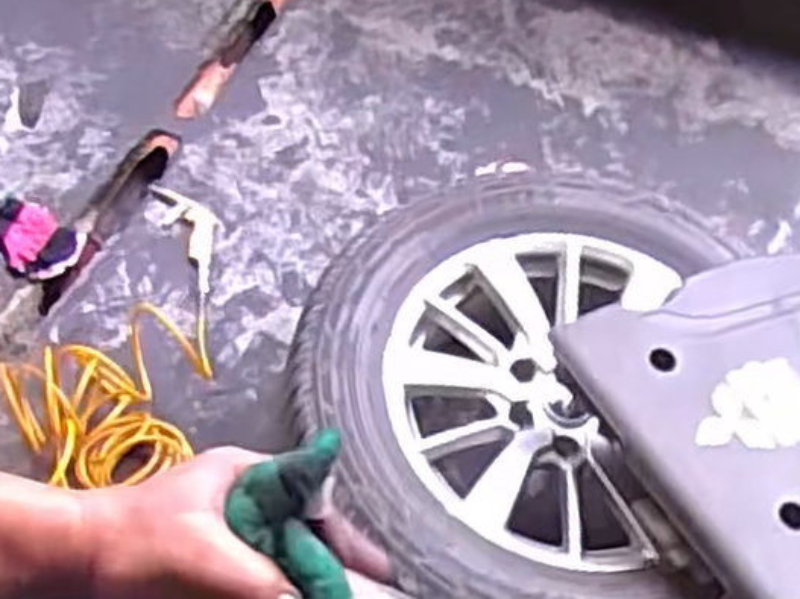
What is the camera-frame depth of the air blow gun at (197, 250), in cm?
179.7
